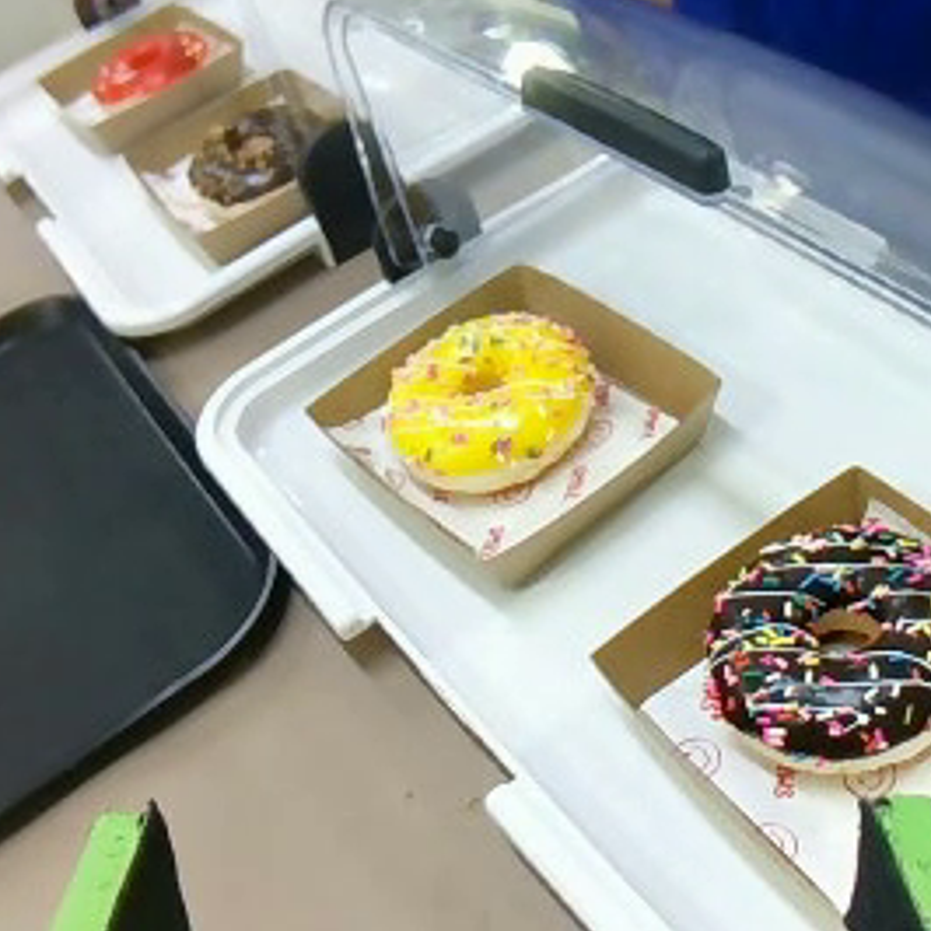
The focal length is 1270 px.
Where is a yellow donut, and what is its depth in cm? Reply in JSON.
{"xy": [491, 404], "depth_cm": 54.1}
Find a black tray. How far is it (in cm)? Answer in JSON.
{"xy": [1, 572], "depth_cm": 58.2}
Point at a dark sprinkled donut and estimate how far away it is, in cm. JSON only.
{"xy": [841, 642], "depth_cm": 42.2}
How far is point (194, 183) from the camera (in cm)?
75.4
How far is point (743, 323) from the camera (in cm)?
59.6
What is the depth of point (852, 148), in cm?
36.9
